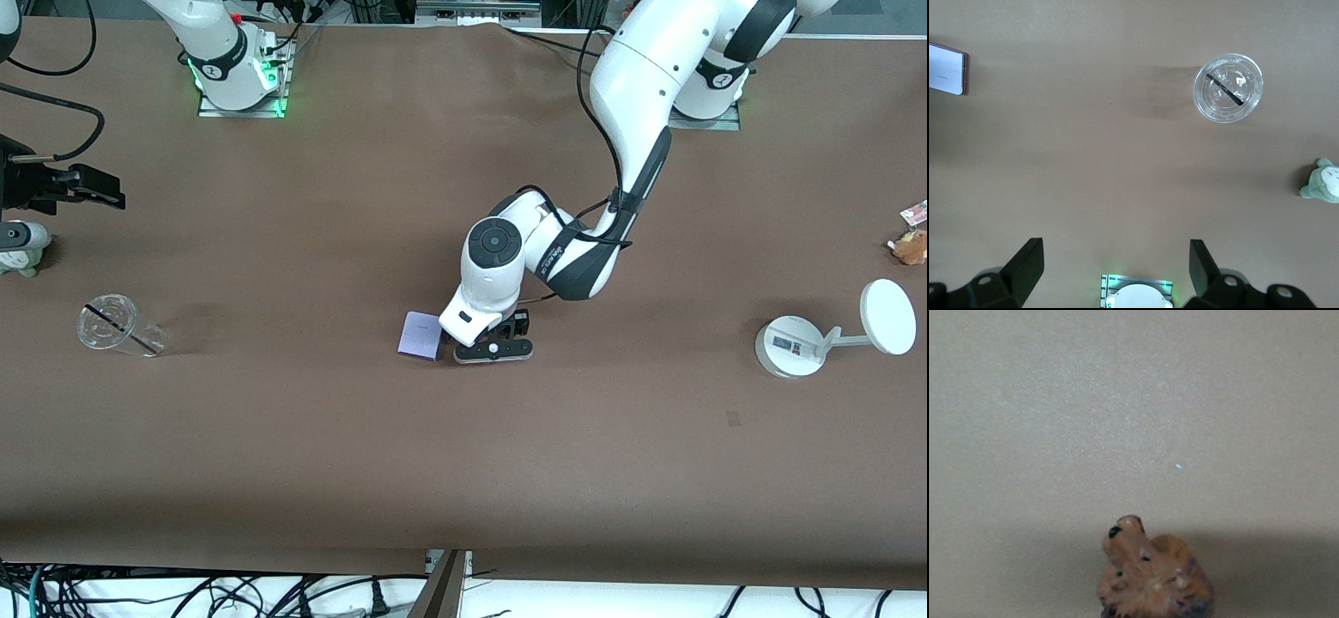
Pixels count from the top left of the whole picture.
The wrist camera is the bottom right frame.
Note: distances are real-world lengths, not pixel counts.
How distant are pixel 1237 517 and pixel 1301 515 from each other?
0.03 meters

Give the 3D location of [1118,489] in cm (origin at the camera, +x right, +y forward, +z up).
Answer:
(-0.6, 19.1, -1.1)

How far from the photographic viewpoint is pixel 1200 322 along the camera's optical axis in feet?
0.62

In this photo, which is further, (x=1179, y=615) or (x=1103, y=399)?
(x=1103, y=399)

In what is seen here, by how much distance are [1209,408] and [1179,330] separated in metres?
0.03

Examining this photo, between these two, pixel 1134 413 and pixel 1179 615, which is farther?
pixel 1134 413

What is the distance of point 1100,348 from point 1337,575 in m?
0.14

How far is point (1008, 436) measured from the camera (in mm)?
197

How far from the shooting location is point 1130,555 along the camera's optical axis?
0.411 feet

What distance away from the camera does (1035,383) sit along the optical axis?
0.20 metres

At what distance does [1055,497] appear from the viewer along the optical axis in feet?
0.64

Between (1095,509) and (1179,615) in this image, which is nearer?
(1179,615)

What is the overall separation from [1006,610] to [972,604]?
1.4 centimetres

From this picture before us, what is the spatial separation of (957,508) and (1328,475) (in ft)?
0.50

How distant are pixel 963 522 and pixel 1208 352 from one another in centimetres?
12.2

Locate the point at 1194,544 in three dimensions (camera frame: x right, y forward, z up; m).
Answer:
(0.025, 0.188, -0.033)

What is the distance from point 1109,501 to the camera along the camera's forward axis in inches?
7.55

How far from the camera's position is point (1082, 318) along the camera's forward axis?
195 mm

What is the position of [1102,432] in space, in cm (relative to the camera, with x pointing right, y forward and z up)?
(-1.2, 19.3, 1.3)

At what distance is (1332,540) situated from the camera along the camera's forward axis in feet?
0.60

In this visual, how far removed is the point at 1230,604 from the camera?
0.608 feet
